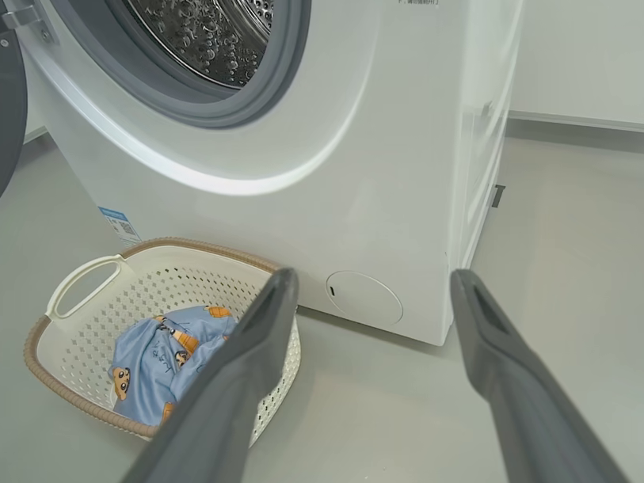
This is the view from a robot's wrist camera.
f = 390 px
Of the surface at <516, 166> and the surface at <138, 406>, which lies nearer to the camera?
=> The surface at <138, 406>
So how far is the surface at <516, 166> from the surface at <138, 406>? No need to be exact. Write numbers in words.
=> Eight hundred seventy-four millimetres
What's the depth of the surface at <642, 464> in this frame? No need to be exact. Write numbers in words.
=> Three hundred eighty-one millimetres
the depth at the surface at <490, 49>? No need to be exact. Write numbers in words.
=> Three hundred seventy-two millimetres
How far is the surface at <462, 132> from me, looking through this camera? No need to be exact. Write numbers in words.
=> Three hundred twenty-seven millimetres
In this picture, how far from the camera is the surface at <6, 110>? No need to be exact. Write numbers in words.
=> Four hundred seventy-seven millimetres
